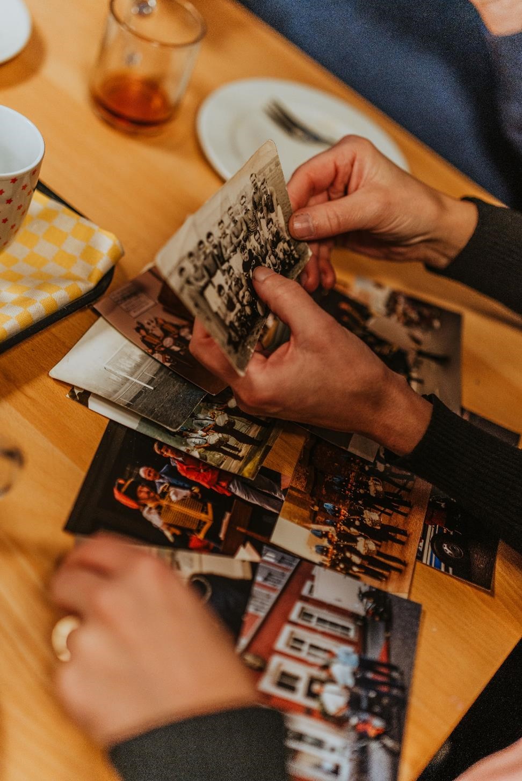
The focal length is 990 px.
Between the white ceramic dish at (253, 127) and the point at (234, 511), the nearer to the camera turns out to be the point at (234, 511).
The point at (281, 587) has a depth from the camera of 60 centimetres.
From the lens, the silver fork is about 91 centimetres away.
